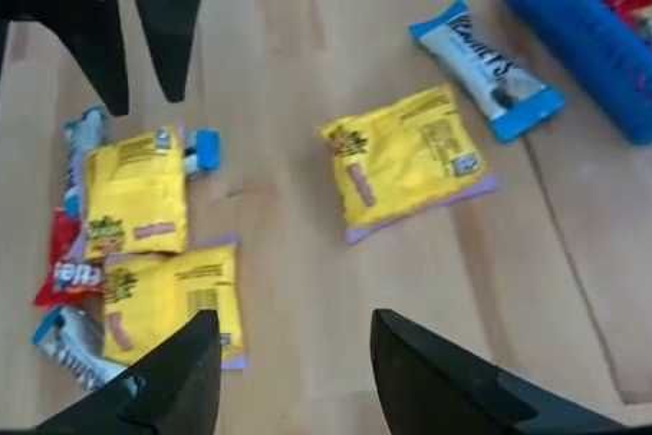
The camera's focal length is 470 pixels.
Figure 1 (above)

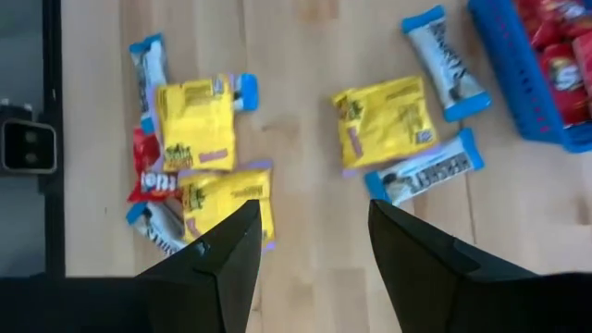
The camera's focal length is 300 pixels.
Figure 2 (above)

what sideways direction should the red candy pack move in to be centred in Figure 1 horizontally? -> right
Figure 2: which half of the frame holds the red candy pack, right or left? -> right
